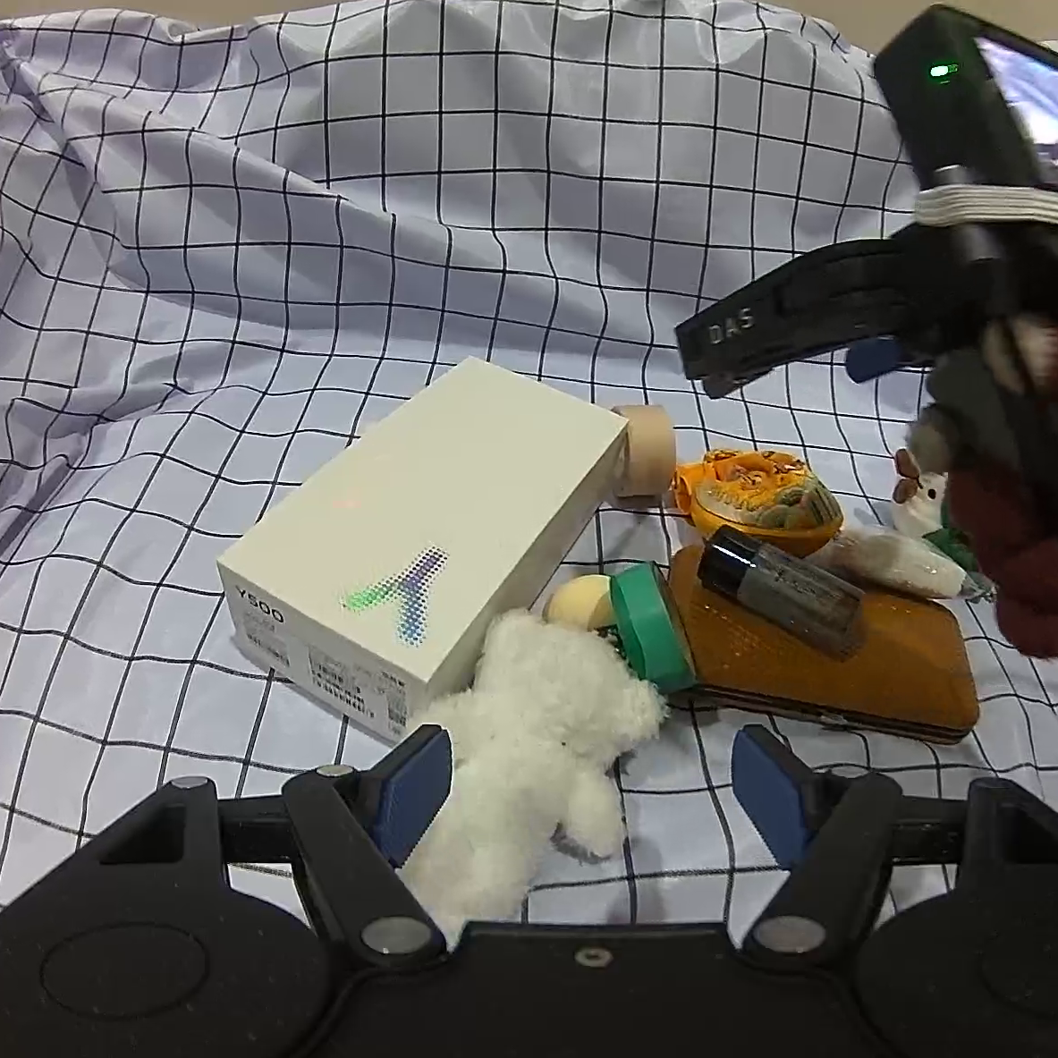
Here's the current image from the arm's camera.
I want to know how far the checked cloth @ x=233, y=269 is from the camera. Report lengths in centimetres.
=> 34.5 cm
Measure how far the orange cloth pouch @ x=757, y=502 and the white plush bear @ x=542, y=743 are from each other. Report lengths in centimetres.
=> 16.1 cm
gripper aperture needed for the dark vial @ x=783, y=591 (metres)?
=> 0.028 m
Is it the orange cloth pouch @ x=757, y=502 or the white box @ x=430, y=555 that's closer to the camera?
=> the white box
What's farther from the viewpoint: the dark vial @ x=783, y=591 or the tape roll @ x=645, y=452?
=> the tape roll
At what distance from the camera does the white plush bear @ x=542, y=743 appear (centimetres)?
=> 20.7 cm
